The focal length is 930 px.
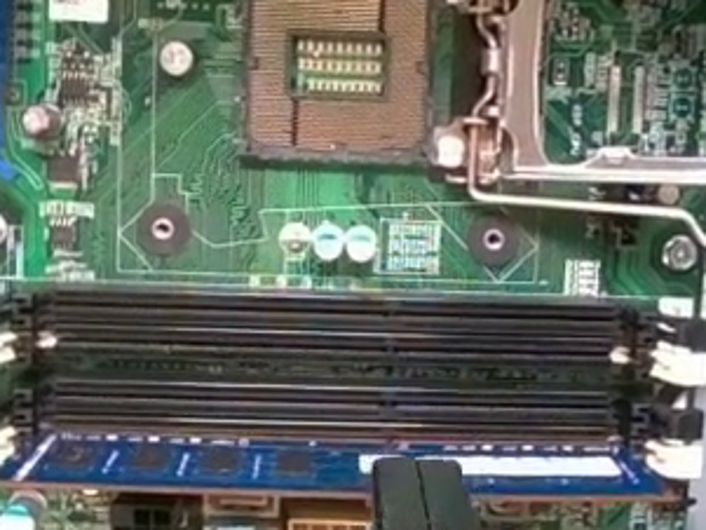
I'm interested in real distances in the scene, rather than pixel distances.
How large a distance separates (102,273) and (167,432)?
1.53 inches

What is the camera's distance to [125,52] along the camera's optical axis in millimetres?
204

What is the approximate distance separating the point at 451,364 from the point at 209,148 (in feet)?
0.239

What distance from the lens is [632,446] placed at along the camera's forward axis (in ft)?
0.676

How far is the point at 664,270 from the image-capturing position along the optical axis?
214 mm

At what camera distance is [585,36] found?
207 mm

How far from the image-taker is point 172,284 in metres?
0.210

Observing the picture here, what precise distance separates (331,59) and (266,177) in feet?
0.098

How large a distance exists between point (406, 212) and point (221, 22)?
5.9cm

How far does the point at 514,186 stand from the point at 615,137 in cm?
2.6

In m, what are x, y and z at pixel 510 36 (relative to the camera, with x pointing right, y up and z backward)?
(0.034, 0.050, -0.200)

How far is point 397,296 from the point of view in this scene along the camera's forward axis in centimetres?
20.8

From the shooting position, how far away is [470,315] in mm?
209

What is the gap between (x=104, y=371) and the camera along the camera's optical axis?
20.8 centimetres

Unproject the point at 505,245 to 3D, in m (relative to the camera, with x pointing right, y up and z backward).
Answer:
(0.035, 0.005, -0.212)

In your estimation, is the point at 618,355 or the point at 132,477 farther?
the point at 618,355

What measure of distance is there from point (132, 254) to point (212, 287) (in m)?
0.019

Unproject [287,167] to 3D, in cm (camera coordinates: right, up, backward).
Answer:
(-1.5, 2.2, -20.8)

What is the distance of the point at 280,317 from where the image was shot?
8.17 inches
